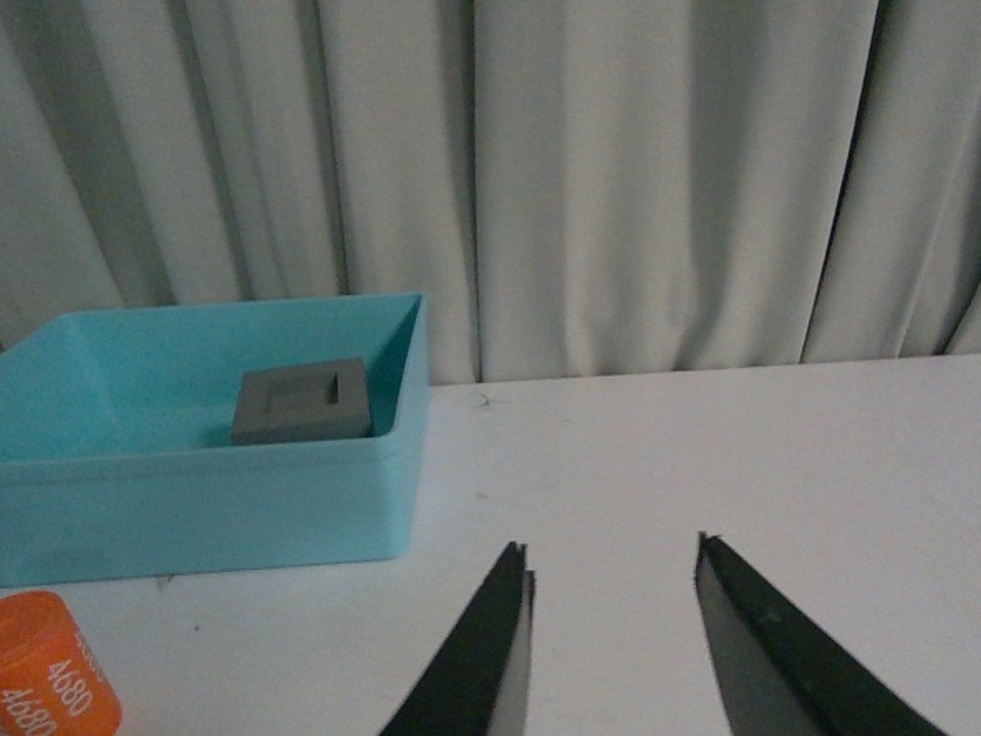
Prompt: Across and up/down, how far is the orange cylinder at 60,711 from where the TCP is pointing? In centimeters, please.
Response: left by 22.8 and down by 20.7

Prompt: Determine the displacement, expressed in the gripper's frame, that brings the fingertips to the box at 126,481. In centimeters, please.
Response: left by 24.7, down by 16.2 and forward by 23.4

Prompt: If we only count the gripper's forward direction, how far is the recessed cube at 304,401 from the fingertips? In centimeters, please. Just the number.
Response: 32.8

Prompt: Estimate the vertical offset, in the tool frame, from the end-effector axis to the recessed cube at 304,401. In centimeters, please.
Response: down by 16.1

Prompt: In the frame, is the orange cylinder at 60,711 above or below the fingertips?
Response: below

